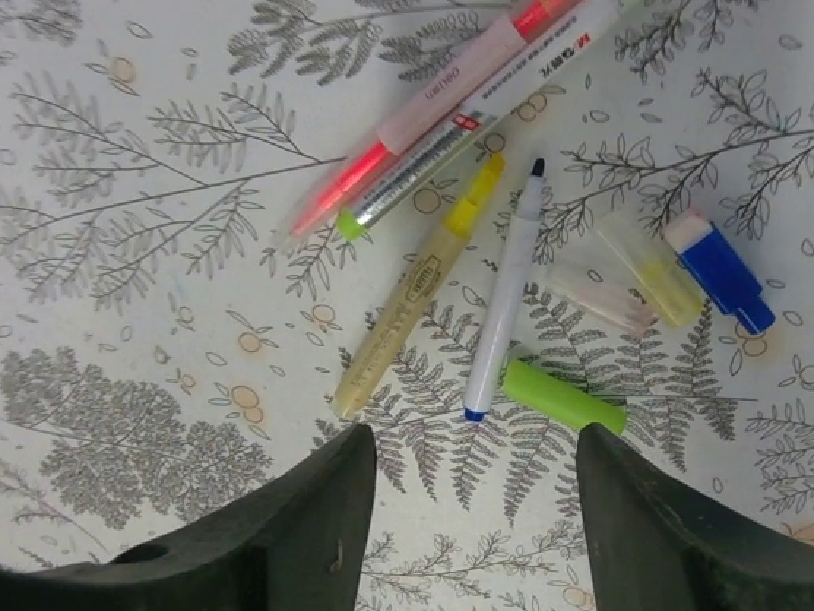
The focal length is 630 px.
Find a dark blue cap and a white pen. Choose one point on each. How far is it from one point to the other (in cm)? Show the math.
Dark blue cap: pixel (710, 259), depth ≈ 17.4 cm
White pen: pixel (525, 222), depth ≈ 18.4 cm
Offset across the image ≈ 5.2 cm
Depth offset = 18.4 - 17.4 = 1.0 cm
Straight-line distance = √(offset across the image² + depth offset²) = √(5.2² + 1.0²) = 5.3 cm
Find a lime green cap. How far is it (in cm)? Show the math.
Pixel: (538, 391)
Edge pixels: (504, 375), (622, 429)
Apparent size = √((622 - 504)² + (429 - 375)²) = 130 px
Real size ≈ 4.2 cm
Depth = focal length · real size / apparent size = 630 · 4.2 / 130 = 20.4 cm
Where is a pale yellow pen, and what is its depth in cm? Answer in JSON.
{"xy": [439, 252], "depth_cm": 19.2}
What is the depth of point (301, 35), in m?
0.18
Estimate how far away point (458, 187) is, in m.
0.19
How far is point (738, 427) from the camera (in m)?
0.20
